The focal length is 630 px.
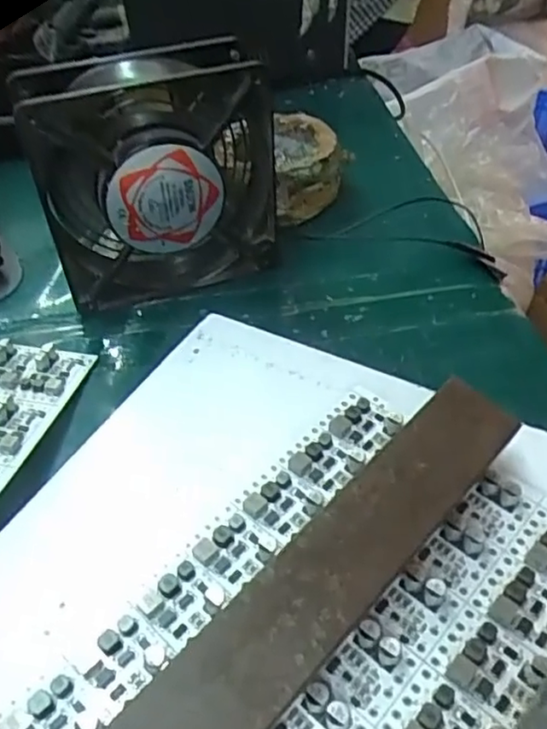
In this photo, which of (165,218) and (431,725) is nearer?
(431,725)

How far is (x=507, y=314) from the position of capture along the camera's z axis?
34.4cm

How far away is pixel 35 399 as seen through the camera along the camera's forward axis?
0.301 meters

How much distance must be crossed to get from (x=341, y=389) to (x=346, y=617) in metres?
0.107

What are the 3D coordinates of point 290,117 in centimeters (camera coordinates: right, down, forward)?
(1.2, -17.0, 43.6)

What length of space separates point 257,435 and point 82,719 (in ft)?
0.366

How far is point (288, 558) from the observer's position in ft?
0.611

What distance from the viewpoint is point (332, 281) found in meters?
0.370

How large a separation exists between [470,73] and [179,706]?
1.024 metres

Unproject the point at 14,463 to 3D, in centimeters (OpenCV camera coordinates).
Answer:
(-11.1, 4.2, 26.9)

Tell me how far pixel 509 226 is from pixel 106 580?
0.680 meters

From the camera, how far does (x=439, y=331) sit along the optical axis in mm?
338

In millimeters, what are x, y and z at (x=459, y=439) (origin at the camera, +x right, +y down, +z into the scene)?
(64, 26, 216)

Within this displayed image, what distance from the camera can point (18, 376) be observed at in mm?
312

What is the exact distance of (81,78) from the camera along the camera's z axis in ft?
1.006

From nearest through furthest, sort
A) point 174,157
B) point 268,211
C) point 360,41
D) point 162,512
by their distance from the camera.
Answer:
point 162,512 → point 174,157 → point 268,211 → point 360,41

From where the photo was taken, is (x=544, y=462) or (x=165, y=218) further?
(x=165, y=218)

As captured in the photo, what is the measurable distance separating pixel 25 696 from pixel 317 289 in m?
0.251

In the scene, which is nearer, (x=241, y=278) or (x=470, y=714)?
(x=470, y=714)

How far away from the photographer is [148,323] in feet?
1.139

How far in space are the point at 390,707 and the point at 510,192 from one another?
746mm

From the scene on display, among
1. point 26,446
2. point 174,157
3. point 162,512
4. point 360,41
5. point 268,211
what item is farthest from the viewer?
point 360,41

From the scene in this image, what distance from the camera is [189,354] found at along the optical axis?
0.935ft
